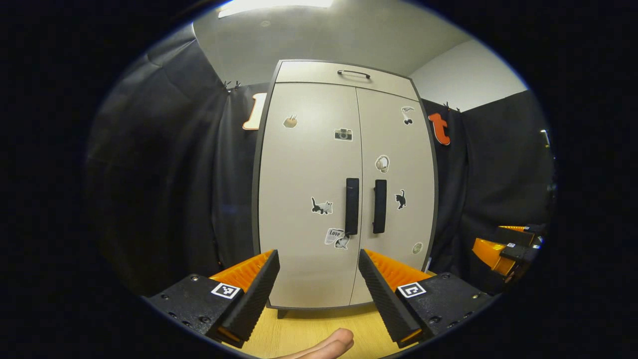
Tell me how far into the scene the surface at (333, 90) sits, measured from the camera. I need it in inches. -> 15.2 in
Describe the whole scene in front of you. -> A tall, pale two-door cabinet with a drawer at the top stands in front of dark curtains, its doors closed and dotted with small stickers. My orange-and-black gripper jaws reach in from the bottom, with part of a person's hand showing between them over a yellowish wooden surface. Another orange-and-black device is visible at the right, and a bright light shines from the ceiling.
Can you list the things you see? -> I see a light-coloured cabinet with stickers and black handles, dark curtains, a red-orange letter t, a pale letter-like shape, a bright ceiling light, part of a person's hand, and orange-and-black gripper parts.
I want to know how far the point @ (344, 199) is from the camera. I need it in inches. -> 14.2 in
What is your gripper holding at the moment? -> Nothing, its jaws are open.
